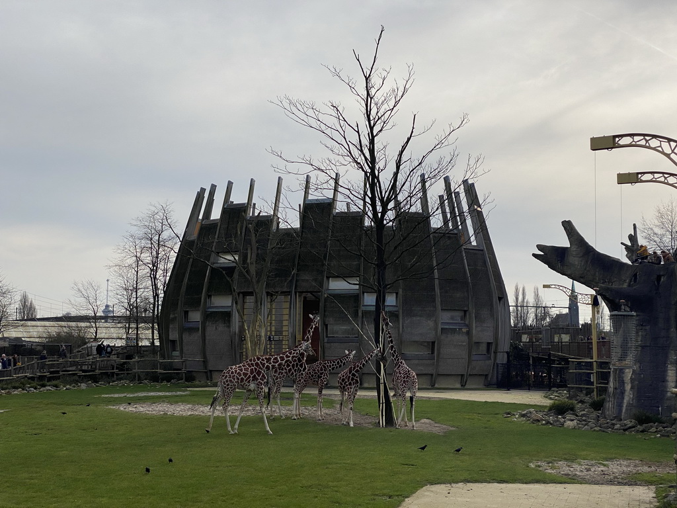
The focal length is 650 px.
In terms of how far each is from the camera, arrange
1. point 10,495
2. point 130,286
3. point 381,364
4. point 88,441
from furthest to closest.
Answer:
1. point 130,286
2. point 381,364
3. point 88,441
4. point 10,495

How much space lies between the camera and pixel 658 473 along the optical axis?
12.7 m

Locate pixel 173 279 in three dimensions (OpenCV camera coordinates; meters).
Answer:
(-10.40, 1.60, 40.94)

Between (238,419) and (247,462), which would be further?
(238,419)

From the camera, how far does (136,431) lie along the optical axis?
17.0m

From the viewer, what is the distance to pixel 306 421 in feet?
63.5

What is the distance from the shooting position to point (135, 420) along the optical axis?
19.3 metres

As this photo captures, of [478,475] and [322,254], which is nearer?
[478,475]

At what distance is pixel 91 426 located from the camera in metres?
17.7

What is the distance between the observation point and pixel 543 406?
25.2 metres

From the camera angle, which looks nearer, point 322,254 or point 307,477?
point 307,477

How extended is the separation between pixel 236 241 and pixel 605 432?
24040 millimetres

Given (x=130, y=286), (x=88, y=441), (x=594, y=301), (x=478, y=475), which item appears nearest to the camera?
(x=478, y=475)

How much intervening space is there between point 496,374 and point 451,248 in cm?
775

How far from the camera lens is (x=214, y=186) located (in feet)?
139

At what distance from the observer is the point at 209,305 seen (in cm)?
3834

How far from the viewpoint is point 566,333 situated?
67312mm

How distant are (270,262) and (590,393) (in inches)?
669

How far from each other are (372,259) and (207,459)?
21734 millimetres

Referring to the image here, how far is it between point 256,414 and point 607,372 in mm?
14904

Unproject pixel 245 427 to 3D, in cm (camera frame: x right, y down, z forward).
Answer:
(-256, 479, 1792)

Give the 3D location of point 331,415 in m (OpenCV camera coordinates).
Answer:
(-0.23, 5.25, 21.08)

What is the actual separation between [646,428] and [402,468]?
9.85m
